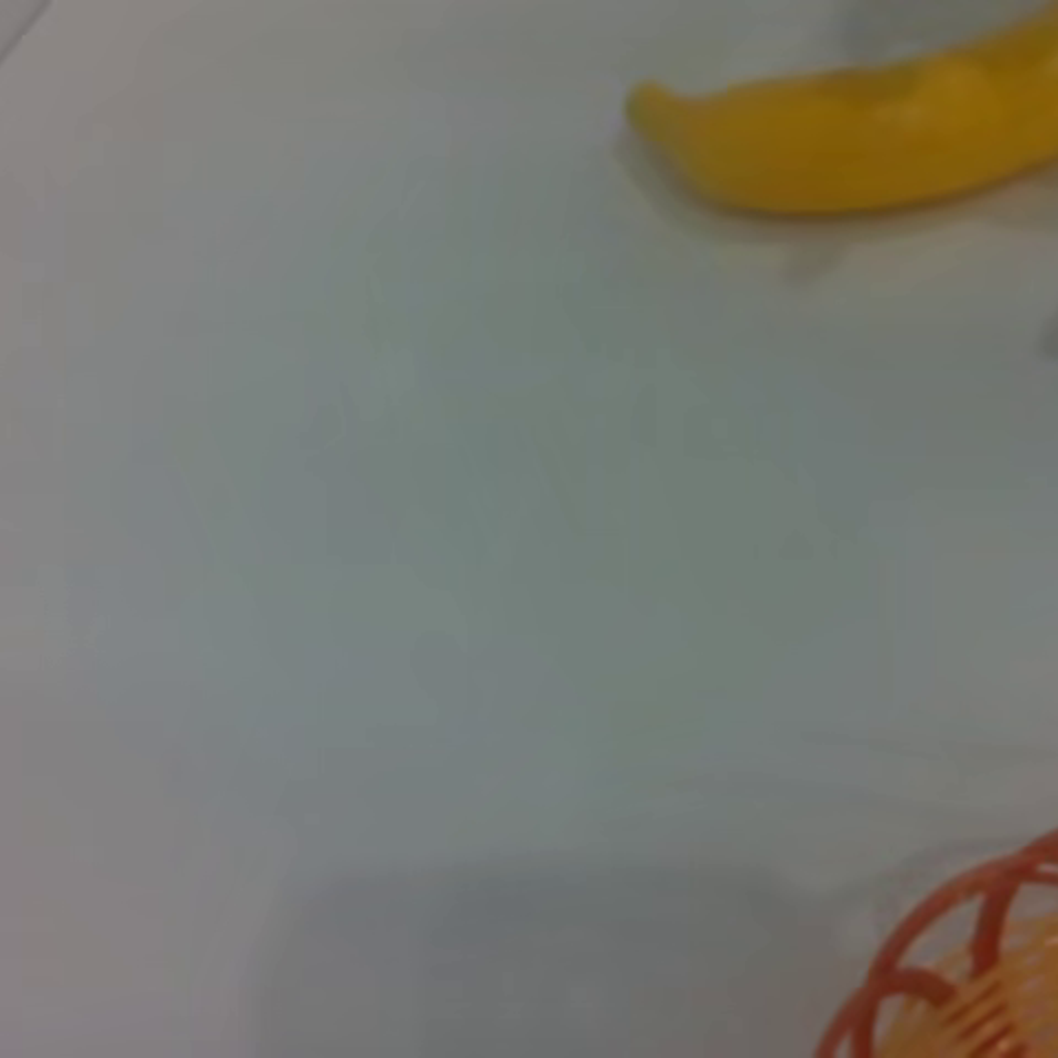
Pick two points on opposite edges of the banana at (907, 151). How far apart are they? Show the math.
True size: about 3.6 cm
Edge pixels: (890, 65), (917, 201)
Size in the image = sqrt((917 - 890)^2 + (201 - 65)^2) = 139 px
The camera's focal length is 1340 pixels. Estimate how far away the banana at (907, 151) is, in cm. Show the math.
Depth = focal length * true size / size in the image = 1340 * 3.6 / 139 = 34.7 cm
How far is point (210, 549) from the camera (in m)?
0.338
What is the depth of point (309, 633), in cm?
31.4
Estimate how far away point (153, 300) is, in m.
0.410
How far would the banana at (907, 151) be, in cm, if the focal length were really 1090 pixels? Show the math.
Depth = focal length * true size / size in the image = 1090 * 3.6 / 139 = 28.2 cm
